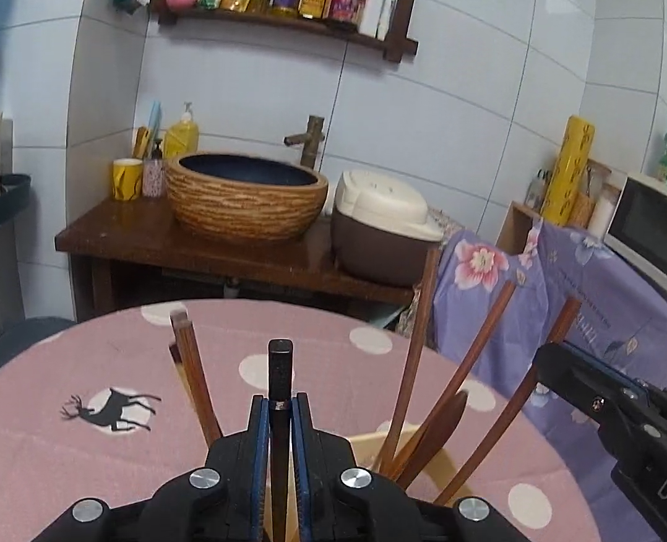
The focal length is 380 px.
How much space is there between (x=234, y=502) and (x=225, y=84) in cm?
114.0

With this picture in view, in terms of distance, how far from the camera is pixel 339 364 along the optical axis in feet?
1.704

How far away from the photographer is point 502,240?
1304mm

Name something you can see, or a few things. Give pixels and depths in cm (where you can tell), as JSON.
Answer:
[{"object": "purple flowered cloth", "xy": [620, 327]}, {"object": "black chopstick", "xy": [279, 370], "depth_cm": 12.3}, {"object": "pink dotted round table", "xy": [32, 389], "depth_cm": 31.3}, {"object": "woven basin", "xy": [245, 197], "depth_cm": 71.7}]

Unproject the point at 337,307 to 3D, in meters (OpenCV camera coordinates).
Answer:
(0.010, 0.084, 0.868)

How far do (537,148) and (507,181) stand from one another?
18.2 centimetres

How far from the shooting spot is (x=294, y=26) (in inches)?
35.15

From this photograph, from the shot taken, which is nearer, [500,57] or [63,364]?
[63,364]

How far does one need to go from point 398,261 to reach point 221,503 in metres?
0.713

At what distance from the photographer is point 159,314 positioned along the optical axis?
51.0cm

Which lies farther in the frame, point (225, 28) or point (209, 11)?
point (225, 28)

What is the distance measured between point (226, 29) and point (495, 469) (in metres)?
1.196

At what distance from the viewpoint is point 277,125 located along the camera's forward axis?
1.069 meters

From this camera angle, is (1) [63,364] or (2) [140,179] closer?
(1) [63,364]

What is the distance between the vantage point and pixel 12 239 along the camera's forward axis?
26.71 inches

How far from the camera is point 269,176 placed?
3.390 ft

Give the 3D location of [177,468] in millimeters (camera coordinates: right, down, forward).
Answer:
(-143, 186, 301)

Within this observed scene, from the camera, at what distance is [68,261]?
29.25 inches
